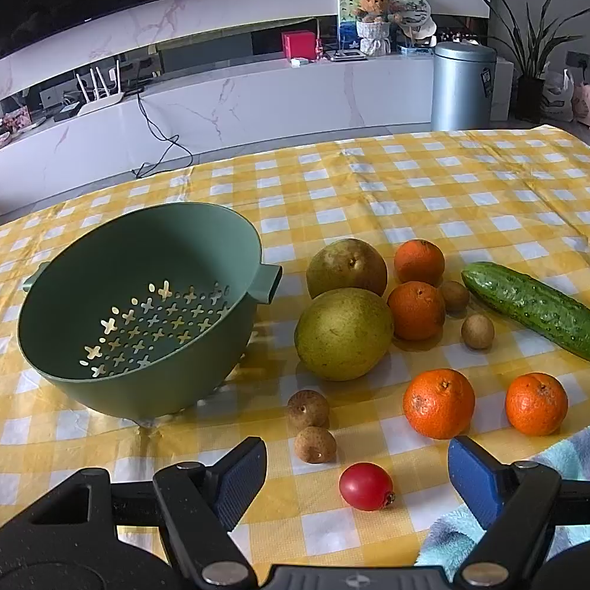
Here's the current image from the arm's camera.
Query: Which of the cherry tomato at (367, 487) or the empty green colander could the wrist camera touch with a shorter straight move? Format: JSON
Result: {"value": "the cherry tomato"}
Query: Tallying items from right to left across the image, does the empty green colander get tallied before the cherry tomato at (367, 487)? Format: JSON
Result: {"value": "no"}
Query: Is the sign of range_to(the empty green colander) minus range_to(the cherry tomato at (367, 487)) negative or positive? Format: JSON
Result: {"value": "positive"}
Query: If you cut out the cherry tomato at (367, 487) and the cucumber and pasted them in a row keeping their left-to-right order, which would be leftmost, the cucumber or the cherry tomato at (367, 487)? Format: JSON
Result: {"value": "the cherry tomato"}
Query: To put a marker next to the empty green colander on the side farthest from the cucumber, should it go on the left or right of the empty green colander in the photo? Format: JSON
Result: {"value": "left"}
